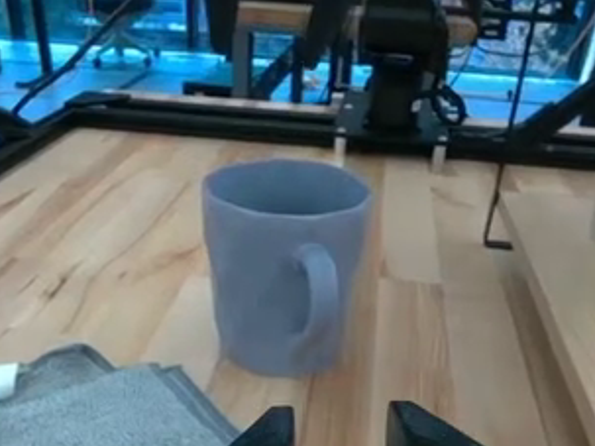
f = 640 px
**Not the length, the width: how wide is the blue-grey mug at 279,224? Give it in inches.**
I'd put it at 3 inches.

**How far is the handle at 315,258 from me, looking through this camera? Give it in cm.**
Roughly 30 centimetres from the viewpoint.

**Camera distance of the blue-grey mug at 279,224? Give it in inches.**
12 inches from the camera.

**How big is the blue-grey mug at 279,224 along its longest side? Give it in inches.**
5 inches.

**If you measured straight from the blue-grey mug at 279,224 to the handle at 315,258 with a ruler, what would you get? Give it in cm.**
I'd say 2 centimetres.

